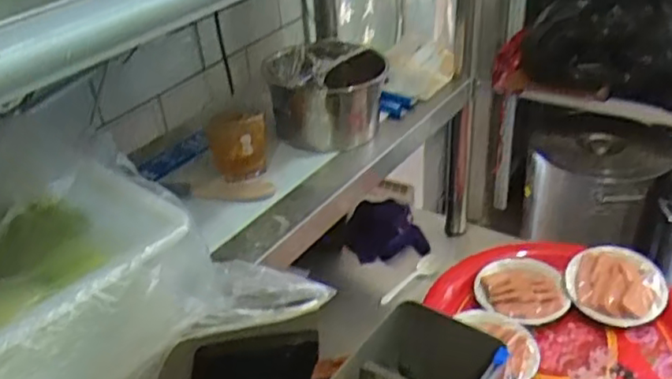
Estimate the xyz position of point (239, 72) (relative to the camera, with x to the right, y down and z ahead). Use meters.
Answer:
(-0.147, -0.178, 0.961)

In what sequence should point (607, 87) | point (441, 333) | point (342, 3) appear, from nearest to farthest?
point (441, 333), point (342, 3), point (607, 87)

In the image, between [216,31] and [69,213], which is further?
[216,31]

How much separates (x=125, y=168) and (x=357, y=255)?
563mm

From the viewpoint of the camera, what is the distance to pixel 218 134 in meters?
0.681

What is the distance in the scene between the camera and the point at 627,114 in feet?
6.925

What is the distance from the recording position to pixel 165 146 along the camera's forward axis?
782 mm

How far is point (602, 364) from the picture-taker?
2.748ft

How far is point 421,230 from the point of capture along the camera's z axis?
1.092m

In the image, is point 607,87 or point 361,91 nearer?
point 361,91

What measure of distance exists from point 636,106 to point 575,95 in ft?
0.690

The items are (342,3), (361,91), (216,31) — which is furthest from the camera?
(342,3)

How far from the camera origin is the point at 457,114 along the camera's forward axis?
0.918m

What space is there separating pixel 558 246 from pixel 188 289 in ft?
2.264

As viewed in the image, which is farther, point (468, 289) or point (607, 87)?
point (607, 87)

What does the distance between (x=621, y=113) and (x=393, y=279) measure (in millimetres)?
1453

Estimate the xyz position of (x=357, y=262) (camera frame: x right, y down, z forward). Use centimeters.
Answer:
(3.6, 12.2, 105.2)

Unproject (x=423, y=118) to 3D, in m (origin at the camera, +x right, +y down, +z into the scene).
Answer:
(0.117, -0.096, 0.849)

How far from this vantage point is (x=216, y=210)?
0.662 m

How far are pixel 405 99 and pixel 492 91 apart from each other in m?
1.218

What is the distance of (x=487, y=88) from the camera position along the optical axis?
1.964 meters

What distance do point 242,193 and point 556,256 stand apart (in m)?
0.568

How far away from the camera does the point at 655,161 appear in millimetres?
2170
